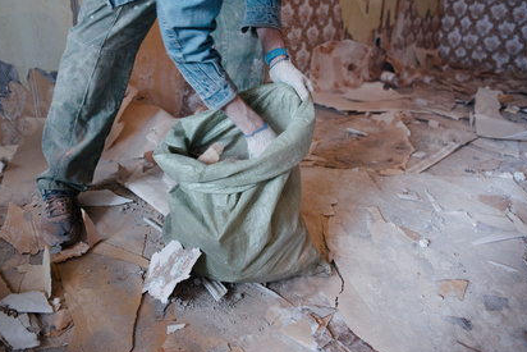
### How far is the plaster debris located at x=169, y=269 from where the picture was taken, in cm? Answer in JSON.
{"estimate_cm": 132.5}

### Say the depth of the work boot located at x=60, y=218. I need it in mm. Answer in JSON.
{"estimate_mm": 1518}

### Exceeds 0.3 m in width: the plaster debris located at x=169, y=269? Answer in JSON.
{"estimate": false}

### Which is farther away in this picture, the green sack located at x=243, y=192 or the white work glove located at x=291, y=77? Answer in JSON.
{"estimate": "white work glove"}

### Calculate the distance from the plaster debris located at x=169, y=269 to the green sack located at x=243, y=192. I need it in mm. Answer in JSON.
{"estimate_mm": 346}

